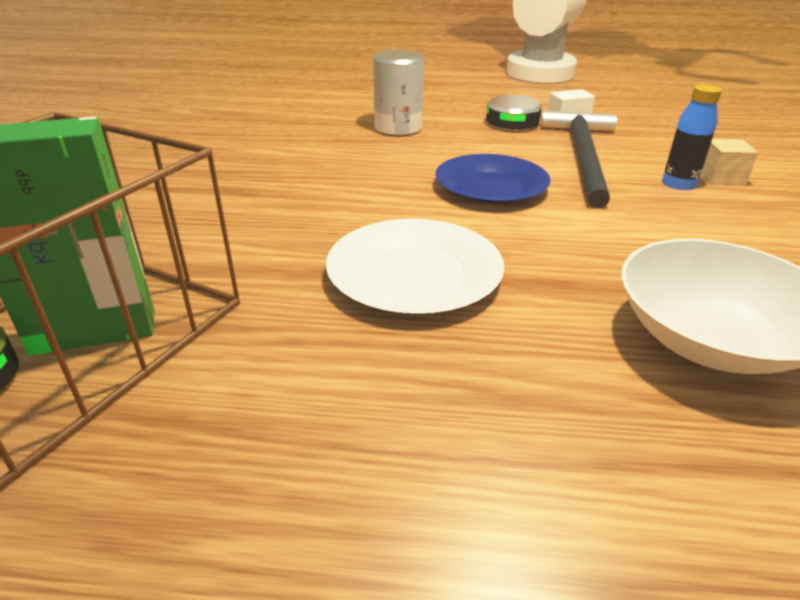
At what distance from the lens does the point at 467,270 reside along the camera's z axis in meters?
0.573

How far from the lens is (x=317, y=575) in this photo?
0.326m

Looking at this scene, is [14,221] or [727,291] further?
[727,291]

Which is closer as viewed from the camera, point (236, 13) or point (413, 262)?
point (413, 262)

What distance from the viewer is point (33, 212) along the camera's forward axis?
1.352 feet

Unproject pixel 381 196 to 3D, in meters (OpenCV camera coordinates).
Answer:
(-0.023, -0.127, 0.719)

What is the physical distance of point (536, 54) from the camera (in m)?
1.124

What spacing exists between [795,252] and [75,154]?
675mm

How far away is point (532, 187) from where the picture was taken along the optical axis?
0.719 m

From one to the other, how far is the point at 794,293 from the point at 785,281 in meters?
0.013

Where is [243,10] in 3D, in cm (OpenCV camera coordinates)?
(-46.6, -86.1, 174.2)

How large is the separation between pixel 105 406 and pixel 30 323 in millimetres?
102

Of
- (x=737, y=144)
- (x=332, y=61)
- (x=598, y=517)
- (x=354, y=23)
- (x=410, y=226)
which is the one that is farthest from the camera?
(x=354, y=23)

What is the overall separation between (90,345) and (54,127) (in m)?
0.177

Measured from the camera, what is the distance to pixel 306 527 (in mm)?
350

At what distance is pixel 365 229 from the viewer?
24.30 inches

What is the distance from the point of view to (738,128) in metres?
0.929
